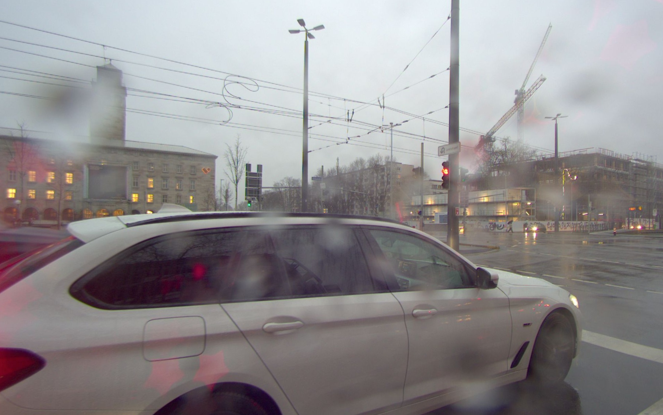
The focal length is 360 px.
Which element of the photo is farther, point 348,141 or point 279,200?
point 348,141

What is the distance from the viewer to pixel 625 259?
11.6m

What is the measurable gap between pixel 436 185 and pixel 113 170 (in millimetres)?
46736

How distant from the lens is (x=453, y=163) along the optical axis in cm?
1463

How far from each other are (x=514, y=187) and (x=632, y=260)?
70.4 metres

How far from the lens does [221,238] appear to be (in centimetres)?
206

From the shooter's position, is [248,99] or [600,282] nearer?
[248,99]

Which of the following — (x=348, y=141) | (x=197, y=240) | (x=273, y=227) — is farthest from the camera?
(x=348, y=141)

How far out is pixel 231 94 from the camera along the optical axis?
2003mm

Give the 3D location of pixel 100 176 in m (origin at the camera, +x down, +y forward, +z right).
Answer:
(-3.85, 47.30, -29.67)

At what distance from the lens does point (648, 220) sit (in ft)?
193

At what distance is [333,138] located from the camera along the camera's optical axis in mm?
23244

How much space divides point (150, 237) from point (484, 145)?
14.4 meters

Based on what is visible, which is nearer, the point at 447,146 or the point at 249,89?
the point at 249,89

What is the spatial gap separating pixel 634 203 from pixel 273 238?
226 ft

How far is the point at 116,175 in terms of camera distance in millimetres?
48194

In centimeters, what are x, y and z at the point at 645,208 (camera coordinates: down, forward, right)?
(15, 5857, 5215)

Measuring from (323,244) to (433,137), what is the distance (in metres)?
13.6

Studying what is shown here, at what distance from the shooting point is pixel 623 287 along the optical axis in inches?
287

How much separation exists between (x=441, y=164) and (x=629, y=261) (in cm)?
708

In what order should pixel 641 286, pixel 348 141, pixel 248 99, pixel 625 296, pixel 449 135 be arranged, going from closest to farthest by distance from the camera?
pixel 248 99 < pixel 625 296 < pixel 641 286 < pixel 449 135 < pixel 348 141

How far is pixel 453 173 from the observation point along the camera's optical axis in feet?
48.3

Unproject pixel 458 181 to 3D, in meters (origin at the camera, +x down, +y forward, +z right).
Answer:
(-1.00, 14.69, 5.22)
